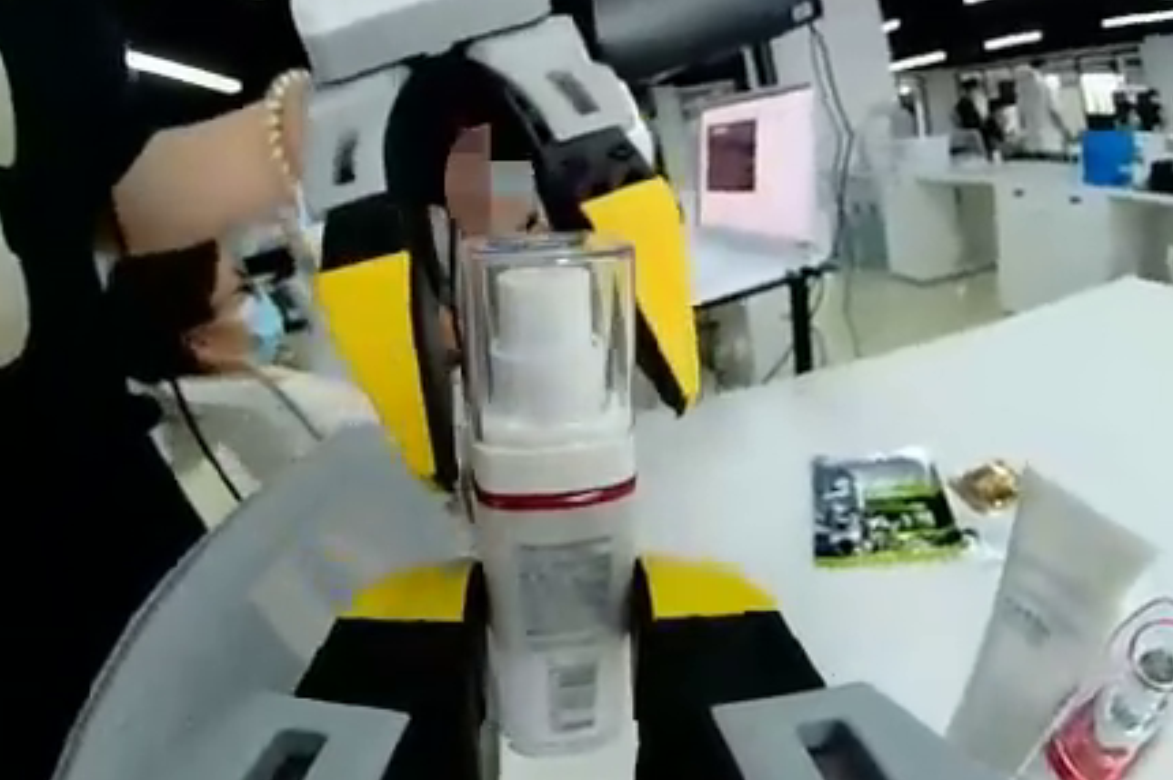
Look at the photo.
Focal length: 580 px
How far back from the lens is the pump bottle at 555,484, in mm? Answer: about 90 mm
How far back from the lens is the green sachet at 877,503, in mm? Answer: about 406 mm
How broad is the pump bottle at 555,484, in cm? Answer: about 2.7 cm
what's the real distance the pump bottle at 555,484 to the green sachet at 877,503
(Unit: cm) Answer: about 43.1 cm
